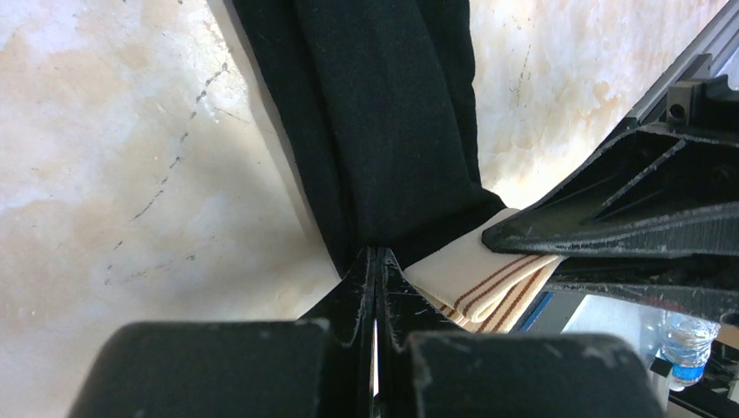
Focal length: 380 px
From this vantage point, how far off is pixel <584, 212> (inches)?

6 inches, roughly.

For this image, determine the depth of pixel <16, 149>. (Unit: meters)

Around 0.08 meters.

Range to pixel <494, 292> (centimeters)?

That's 13 centimeters.

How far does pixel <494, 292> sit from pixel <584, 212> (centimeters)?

Just about 5 centimeters.

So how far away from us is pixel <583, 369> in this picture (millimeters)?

Depth: 33 millimeters.

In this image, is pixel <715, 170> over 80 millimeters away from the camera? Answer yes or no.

Yes.

